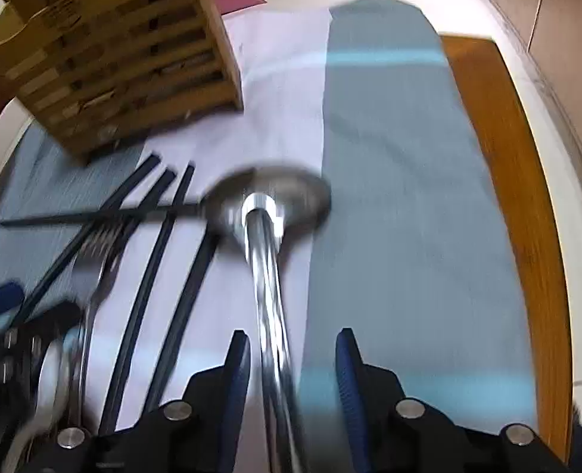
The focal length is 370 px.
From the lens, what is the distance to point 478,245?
148mm

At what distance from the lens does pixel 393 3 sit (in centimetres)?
25.3

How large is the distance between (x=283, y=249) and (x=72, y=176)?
19.1cm

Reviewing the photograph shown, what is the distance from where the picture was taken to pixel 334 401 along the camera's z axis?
0.427 feet

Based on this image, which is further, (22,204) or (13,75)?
(22,204)

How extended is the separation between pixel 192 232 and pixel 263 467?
0.12 m

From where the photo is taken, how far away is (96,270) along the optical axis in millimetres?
185

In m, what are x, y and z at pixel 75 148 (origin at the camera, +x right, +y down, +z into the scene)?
(-0.159, -0.066, 0.232)

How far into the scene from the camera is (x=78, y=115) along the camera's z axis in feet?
0.68

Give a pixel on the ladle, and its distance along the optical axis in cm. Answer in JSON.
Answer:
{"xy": [268, 243], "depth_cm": 15.6}

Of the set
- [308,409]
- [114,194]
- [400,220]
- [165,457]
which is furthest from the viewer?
[114,194]

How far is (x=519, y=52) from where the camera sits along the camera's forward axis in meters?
0.84

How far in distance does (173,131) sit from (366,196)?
0.471 feet

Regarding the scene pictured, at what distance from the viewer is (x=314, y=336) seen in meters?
0.14

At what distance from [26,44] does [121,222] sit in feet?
0.42

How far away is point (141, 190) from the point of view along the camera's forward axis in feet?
0.72

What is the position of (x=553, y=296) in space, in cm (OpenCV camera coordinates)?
(12.1, 2.7, 13.7)
